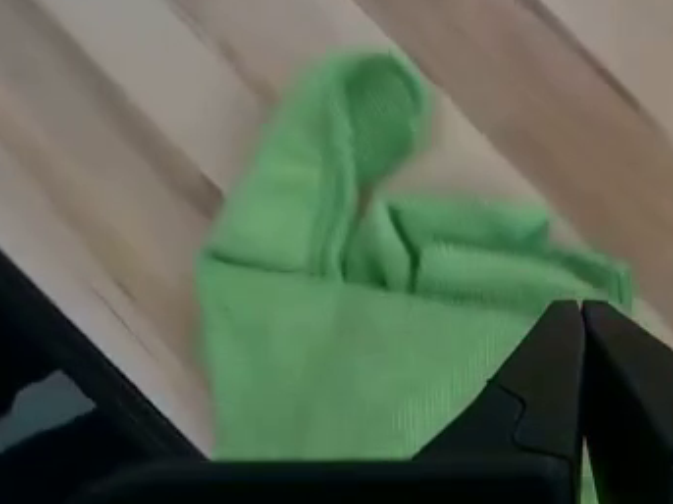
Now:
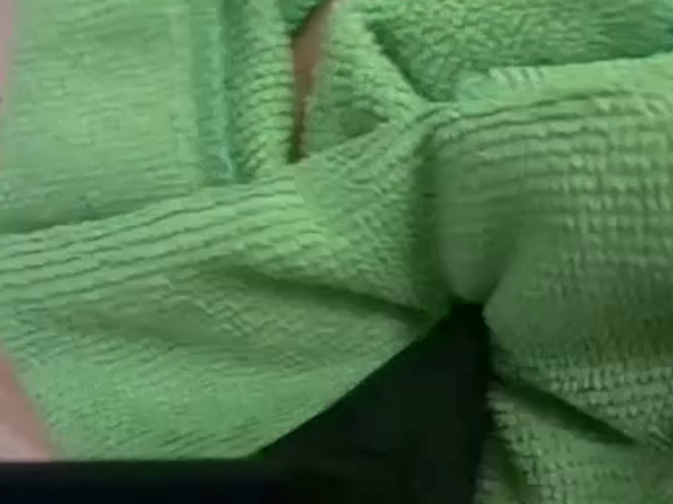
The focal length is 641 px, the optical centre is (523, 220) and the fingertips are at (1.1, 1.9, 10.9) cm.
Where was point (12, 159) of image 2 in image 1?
[228, 232]
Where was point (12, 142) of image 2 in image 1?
[230, 226]
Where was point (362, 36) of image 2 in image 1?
[386, 216]
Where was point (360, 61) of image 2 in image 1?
[387, 224]
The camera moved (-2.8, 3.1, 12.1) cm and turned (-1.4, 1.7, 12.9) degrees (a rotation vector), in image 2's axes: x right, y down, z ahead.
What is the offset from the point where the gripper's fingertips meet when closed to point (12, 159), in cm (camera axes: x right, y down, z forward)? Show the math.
Match in image 1: (228, 232)
Lens distortion: small
Without the rotation = (228, 232) rotated by (1.4, -1.7, -12.9) degrees = (214, 285)
Shift in x = 214 - 12 = 202 px
Pixels from centre = 214 - 523 = -309 px
Depth = (focal length · move right - pixels from centre · move ahead) / shift = (641 · (-2.8) - (-309) · 12.1) / 202 = (-1794.8 - (-3738.9)) / 202 = 1944.1 / 202 = 9.6 cm
Right of the camera = (x - centre x) · depth / focal length = (12 - 523) · 9.6 / 641 = -7.7 cm
Down from the camera = (y - centre y) · depth / focal length = (159 - 220) · 9.6 / 641 = -0.9 cm
From the fingertips = (right, down, depth) - fingertips = (-7.7, -0.9, 9.6) - (1.1, 1.9, 10.9) = (-8.8, -2.8, -1.3) cm
Between the fingers? no
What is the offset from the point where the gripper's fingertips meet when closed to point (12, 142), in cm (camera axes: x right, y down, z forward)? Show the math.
Match in image 1: (230, 226)
Lens distortion: small
Without the rotation = (230, 226) rotated by (1.4, -1.7, -12.9) degrees = (214, 279)
Shift in x = 214 - 12 = 202 px
Pixels from centre = 214 - 523 = -309 px
Depth = (focal length · move right - pixels from centre · move ahead) / shift = (641 · (-2.8) - (-309) · 12.1) / 202 = (-1794.8 - (-3738.9)) / 202 = 1944.1 / 202 = 9.6 cm
Right of the camera = (x - centre x) · depth / focal length = (12 - 523) · 9.6 / 641 = -7.7 cm
Down from the camera = (y - centre y) · depth / focal length = (142 - 220) · 9.6 / 641 = -1.2 cm
From the fingertips = (right, down, depth) - fingertips = (-7.7, -1.2, 9.6) - (1.1, 1.9, 10.9) = (-8.8, -3.1, -1.3) cm
Between the fingers? no
